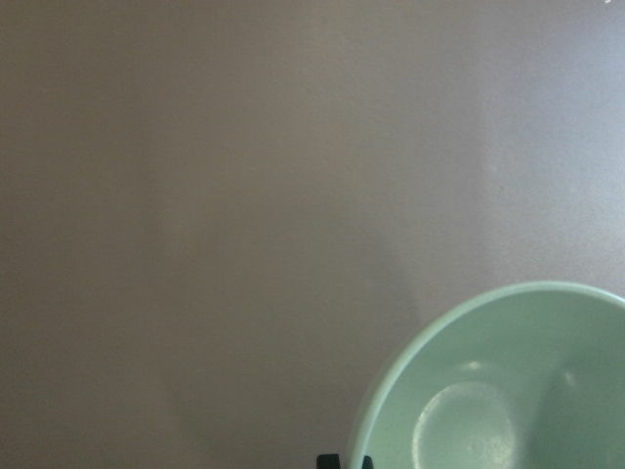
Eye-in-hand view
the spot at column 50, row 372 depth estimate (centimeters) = 19.8
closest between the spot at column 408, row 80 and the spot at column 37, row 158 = spot at column 37, row 158
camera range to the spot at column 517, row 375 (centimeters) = 20.7
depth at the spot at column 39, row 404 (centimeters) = 19.5
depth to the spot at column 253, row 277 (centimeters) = 22.8
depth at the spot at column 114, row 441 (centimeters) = 20.3
